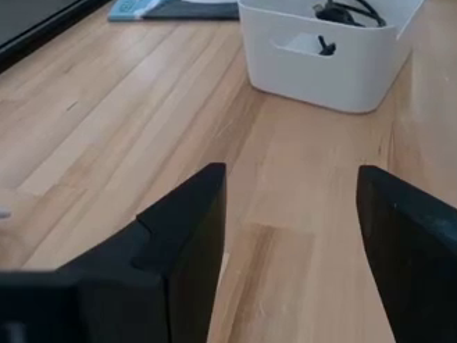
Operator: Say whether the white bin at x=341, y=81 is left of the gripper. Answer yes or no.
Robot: no
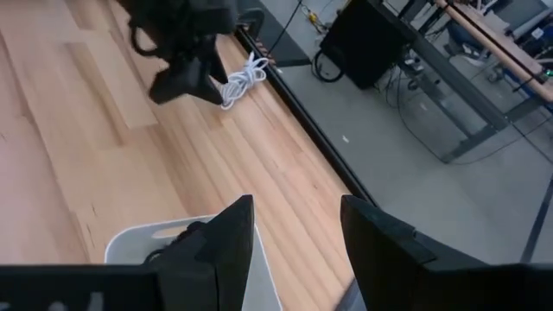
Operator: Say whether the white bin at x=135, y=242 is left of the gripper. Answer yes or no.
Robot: yes
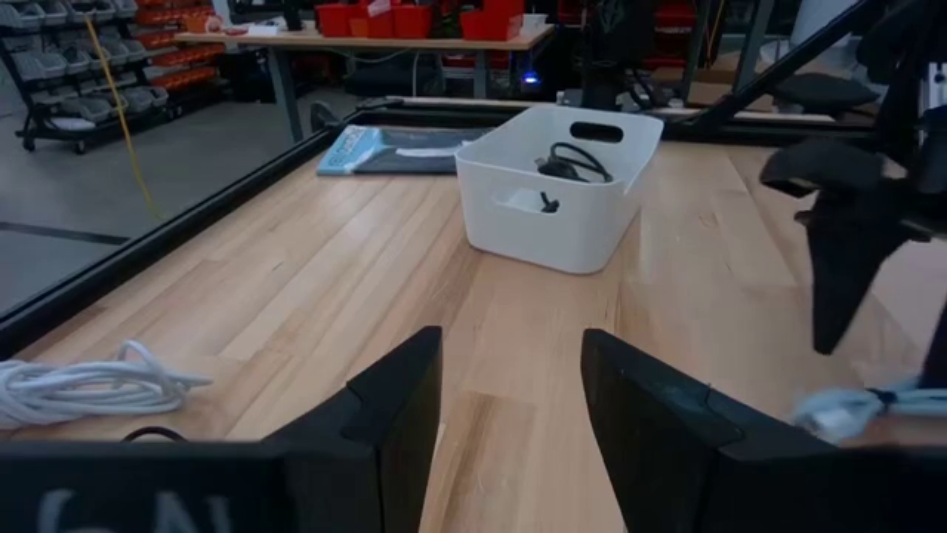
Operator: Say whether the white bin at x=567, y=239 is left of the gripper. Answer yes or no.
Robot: no
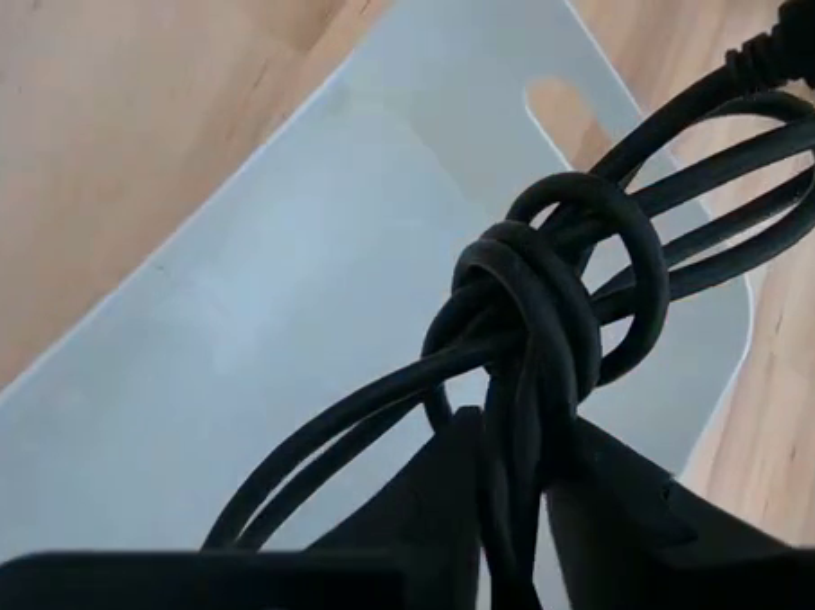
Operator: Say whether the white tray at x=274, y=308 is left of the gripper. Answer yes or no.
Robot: yes
